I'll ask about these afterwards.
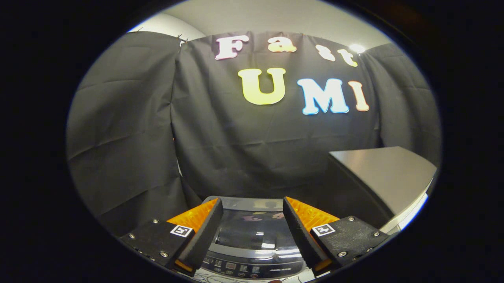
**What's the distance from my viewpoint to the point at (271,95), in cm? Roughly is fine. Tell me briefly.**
Looks like 79 cm.

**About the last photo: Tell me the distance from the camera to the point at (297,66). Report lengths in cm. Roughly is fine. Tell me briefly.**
The camera is 74 cm from the point at (297,66).

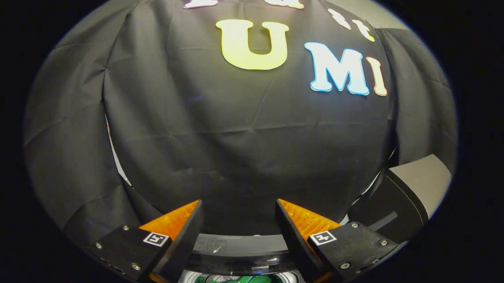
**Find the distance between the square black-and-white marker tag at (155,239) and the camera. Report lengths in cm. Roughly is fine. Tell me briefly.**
Depth: 6 cm.

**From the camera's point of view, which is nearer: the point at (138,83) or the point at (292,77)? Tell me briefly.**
Pretty sure it's the point at (138,83).

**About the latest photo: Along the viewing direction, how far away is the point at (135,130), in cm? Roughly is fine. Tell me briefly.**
Close to 44 cm.

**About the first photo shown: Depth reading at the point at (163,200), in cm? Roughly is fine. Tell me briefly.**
Estimated at 55 cm.

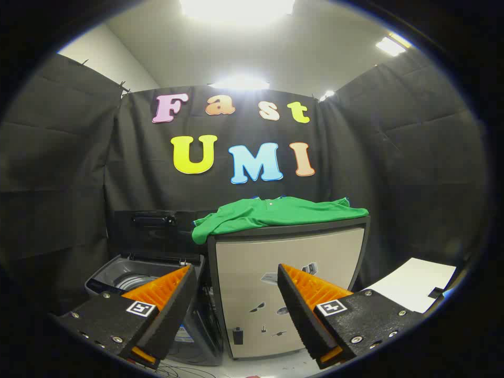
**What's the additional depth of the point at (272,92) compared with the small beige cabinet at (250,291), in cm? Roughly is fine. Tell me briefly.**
It's 100 cm farther away.

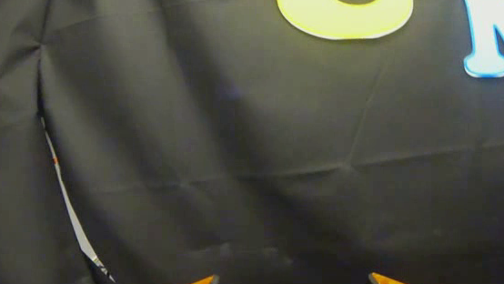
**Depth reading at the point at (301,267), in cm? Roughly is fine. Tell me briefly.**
60 cm or so.

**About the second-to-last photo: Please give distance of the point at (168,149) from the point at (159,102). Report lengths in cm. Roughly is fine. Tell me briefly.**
It's about 51 cm.

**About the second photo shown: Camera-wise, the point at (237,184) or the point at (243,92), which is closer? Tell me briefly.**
Closer: the point at (243,92)

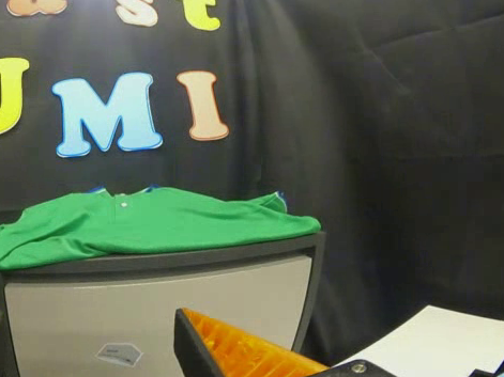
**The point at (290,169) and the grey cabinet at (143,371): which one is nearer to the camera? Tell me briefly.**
I'd say the grey cabinet at (143,371).

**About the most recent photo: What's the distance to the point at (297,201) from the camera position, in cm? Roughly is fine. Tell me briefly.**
I'd estimate 119 cm.

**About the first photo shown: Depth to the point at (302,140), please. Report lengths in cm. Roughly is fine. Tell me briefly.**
Close to 83 cm.

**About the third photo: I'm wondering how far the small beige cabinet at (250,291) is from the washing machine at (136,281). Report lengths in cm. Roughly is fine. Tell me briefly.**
The distance is about 48 cm.

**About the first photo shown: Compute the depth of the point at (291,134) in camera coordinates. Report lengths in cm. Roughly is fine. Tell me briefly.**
Roughly 83 cm from the viewpoint.

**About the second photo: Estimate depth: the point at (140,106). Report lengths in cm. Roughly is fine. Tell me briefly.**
Maybe 43 cm.

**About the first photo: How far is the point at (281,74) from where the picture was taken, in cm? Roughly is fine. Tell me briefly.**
The point at (281,74) sits about 76 cm away.

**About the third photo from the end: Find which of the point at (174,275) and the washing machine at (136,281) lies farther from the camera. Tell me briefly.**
I'd go with the washing machine at (136,281).

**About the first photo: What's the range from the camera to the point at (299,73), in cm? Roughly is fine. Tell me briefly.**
About 75 cm from the camera.

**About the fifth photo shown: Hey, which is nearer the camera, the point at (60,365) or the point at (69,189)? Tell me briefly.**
The point at (60,365), by the look of it.

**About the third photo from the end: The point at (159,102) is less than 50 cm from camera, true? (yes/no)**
No.

